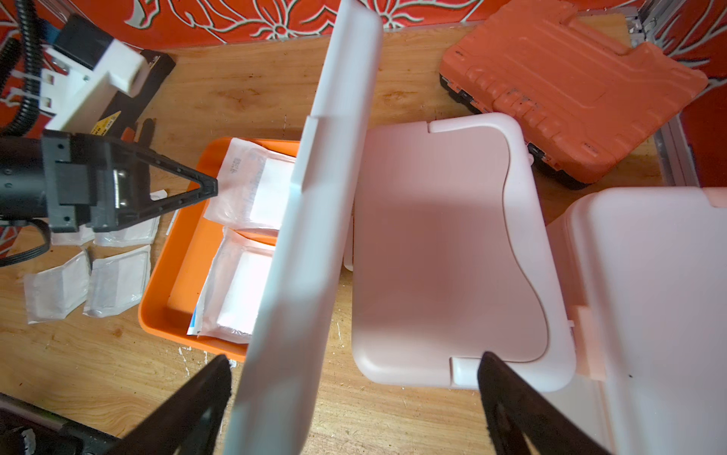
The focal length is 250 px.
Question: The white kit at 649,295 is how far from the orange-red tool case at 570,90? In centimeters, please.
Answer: 27.9 cm

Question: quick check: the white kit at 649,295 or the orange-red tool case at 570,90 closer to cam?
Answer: the white kit

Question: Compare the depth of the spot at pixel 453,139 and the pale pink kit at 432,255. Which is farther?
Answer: the spot at pixel 453,139

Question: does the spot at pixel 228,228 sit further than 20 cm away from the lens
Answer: yes

